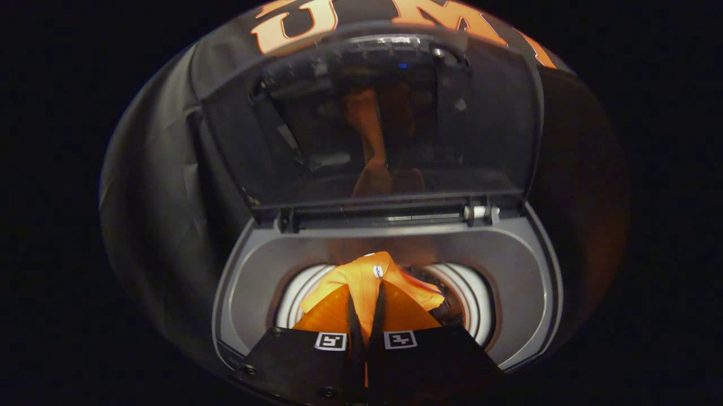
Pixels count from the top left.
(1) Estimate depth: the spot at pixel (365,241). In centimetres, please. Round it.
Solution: 18
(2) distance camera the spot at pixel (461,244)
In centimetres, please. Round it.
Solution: 17
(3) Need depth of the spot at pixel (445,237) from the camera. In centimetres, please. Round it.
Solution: 17
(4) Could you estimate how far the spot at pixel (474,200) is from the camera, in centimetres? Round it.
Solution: 16
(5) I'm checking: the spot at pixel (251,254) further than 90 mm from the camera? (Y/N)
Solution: Y
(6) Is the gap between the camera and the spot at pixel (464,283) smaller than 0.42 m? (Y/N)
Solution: Y
